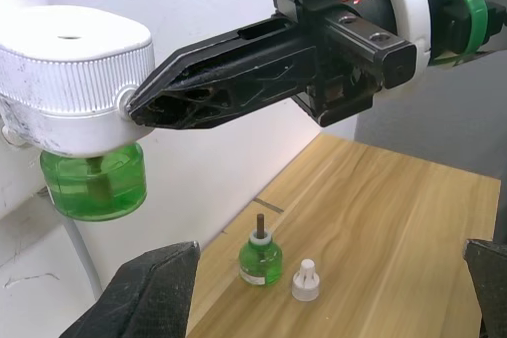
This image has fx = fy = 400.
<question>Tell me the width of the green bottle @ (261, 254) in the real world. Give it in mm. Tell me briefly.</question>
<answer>The span of the green bottle @ (261, 254) from edge to edge is 40 mm.</answer>
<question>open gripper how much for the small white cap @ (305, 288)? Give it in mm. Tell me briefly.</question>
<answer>The true width of the small white cap @ (305, 288) is 26 mm.</answer>
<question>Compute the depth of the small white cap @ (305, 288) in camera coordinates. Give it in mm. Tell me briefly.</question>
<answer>The camera sees the small white cap @ (305, 288) at a depth of 390 mm.</answer>
